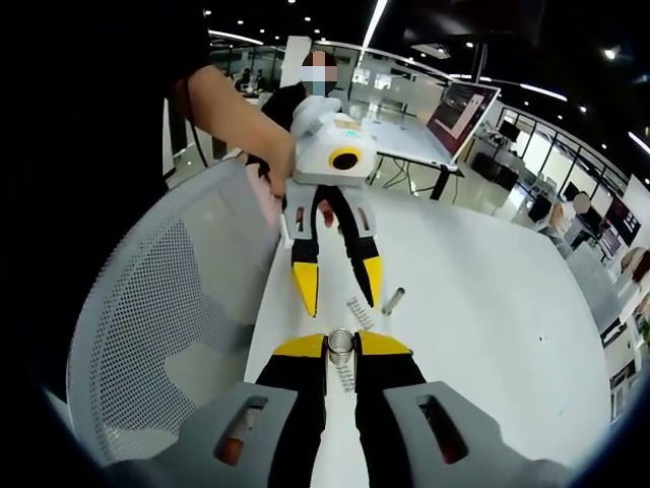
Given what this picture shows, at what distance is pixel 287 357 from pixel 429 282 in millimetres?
357

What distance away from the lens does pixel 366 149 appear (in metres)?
0.167

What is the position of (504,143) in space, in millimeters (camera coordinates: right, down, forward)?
(3862, -2193, 3331)

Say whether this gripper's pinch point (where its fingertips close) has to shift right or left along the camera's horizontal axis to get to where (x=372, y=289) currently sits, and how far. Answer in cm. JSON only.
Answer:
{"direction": "right", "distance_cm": 3.2}

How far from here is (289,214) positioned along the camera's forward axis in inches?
7.62

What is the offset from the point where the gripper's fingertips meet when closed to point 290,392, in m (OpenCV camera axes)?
(-0.018, -0.013, -0.069)

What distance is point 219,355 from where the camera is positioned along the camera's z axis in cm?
21.8

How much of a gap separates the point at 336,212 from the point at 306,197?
4.0 centimetres

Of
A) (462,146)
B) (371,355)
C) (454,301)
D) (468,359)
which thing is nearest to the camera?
(371,355)

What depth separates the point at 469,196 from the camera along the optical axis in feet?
8.985

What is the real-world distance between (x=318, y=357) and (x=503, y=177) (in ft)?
17.552

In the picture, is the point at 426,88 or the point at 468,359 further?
the point at 426,88

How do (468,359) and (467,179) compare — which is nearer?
(468,359)

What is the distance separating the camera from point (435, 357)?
26.2 centimetres

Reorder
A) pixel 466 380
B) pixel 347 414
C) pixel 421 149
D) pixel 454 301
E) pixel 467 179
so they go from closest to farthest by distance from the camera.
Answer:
pixel 347 414 → pixel 466 380 → pixel 454 301 → pixel 421 149 → pixel 467 179

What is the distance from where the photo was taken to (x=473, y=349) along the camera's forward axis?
0.894 feet

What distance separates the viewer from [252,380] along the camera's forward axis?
205mm

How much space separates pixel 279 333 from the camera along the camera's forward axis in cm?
26.0

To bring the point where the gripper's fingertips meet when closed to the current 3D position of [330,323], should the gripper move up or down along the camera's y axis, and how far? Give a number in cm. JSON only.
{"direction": "down", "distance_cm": 5.4}

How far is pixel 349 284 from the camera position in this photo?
344mm

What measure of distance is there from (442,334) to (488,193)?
3.998 metres

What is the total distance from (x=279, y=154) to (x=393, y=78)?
5.103 m

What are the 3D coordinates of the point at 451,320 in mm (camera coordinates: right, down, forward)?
(204, 138, 313)

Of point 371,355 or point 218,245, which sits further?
point 218,245

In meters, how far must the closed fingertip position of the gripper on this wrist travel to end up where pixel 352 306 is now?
0.192

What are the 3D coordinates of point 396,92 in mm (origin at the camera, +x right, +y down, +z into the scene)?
(1408, -3305, 3796)

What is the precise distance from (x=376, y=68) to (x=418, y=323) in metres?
5.251
